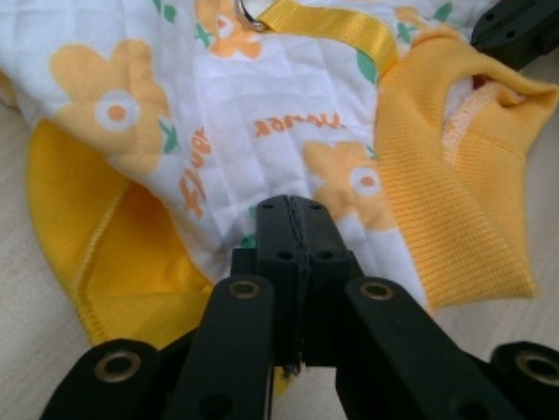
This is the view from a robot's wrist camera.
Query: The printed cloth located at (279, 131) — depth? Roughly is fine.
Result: about 10 cm
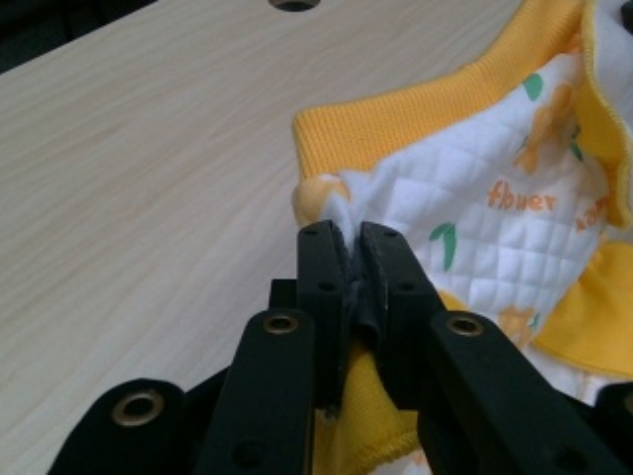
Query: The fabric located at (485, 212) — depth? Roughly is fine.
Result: about 12 cm
